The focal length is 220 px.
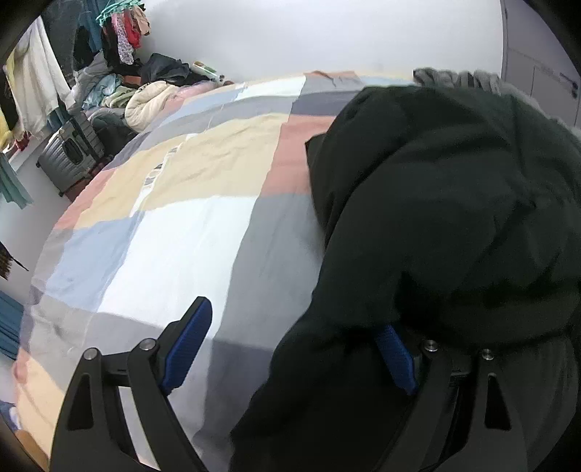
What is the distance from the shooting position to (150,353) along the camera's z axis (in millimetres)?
62

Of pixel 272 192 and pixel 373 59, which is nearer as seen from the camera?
pixel 272 192

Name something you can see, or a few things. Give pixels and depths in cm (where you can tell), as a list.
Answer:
- patchwork bedspread (189, 232): 23.0 cm
- large black garment (446, 225): 7.1 cm
- grey suitcase (69, 153)

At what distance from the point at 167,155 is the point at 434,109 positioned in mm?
420

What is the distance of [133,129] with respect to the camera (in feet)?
3.672

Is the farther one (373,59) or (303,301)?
(373,59)

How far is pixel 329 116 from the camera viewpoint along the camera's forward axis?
13.58 inches

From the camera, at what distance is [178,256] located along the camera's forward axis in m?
0.212

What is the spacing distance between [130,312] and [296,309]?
0.555 feet

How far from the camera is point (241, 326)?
0.158 m

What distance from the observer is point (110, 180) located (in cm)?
38.8

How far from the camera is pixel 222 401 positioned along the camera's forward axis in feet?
0.394

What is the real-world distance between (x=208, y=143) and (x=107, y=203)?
23.4cm

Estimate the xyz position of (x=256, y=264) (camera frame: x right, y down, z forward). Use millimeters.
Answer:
(-27, 22, 192)

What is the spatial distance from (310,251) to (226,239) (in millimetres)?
84

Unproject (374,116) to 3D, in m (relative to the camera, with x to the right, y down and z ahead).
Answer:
(0.053, -0.075, 0.115)

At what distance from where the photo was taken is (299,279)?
17.6 centimetres
